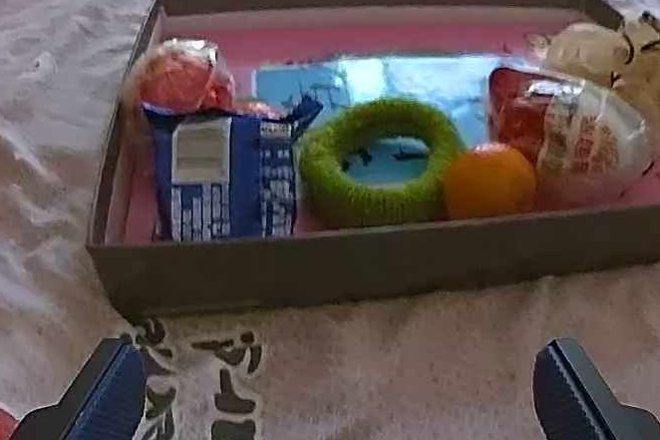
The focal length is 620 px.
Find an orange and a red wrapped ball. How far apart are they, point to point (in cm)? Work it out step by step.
Orange: at (488, 181), depth ≈ 23.6 cm
Red wrapped ball: at (176, 79), depth ≈ 25.8 cm
Gap across the image ≈ 13.6 cm
Depth gap = 25.8 - 23.6 = 2.2 cm
Straight-line distance = √(gap across the image² + depth gap²) = √(13.6² + 2.2²) = 13.8 cm
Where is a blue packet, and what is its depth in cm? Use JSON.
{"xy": [226, 179], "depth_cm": 21.9}
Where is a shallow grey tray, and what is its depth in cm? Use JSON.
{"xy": [426, 263], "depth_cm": 22.3}
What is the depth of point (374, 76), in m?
0.35
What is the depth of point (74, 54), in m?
0.35
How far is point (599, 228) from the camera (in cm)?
23.0
